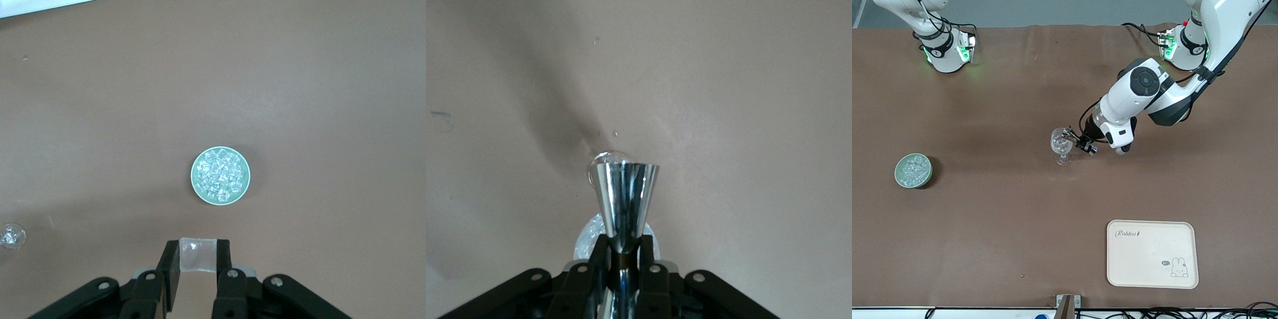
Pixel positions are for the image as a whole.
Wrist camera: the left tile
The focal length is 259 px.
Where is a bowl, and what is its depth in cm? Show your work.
Position in the image: (198, 185)
Opposite edges: (190, 175), (250, 175)
Size in pixels = 250 - 190 = 60 px
Real size ≈ 13.6 cm
Depth = focal length * real size / size in pixels = 259 * 13.6 / 60 = 58.7 cm
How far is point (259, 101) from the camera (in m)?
0.616
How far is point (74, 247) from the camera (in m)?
0.654
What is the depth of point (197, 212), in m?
0.640
